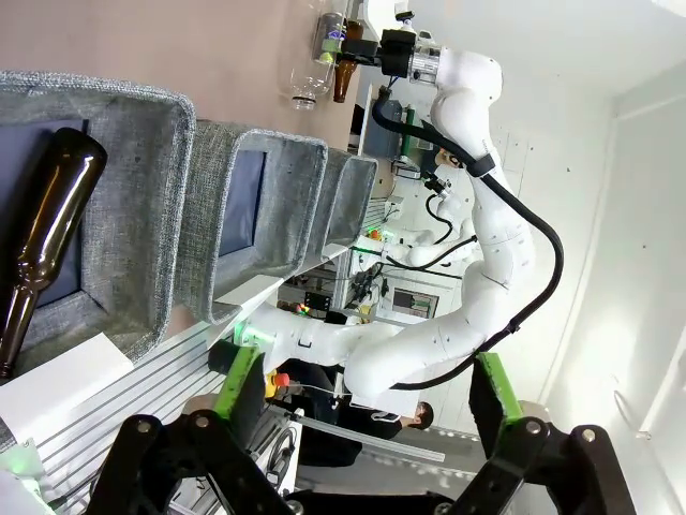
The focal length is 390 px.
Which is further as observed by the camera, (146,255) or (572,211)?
(572,211)

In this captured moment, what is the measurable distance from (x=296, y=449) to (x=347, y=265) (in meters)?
0.983

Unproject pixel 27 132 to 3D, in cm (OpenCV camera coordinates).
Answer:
(-24.5, -10.1, 21.8)

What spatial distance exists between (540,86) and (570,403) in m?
2.997

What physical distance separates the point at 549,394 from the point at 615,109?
294.5cm

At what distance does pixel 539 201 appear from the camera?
10.829 ft

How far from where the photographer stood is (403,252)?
2246 mm

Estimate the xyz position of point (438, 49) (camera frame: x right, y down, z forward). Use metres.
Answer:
(0.180, -0.400, 0.640)

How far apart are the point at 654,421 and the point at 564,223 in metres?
2.009

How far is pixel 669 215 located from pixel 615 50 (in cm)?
136.7

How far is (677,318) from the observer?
1913mm

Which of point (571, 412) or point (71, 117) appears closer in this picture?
point (71, 117)

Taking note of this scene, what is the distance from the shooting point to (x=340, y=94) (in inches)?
32.08

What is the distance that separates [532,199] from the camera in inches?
130.59

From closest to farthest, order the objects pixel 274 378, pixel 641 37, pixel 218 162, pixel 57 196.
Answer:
pixel 57 196 → pixel 218 162 → pixel 274 378 → pixel 641 37

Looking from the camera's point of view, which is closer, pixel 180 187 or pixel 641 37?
pixel 180 187

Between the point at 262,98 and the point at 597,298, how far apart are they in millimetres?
3499

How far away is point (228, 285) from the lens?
21.38 inches

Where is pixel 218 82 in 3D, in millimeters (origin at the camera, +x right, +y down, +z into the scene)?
(-162, -235, 451)

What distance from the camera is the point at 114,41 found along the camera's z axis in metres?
0.276

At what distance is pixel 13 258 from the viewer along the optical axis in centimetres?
20.9

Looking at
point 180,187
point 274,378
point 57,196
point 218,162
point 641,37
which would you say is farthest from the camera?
point 641,37

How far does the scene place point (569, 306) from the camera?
3386 millimetres
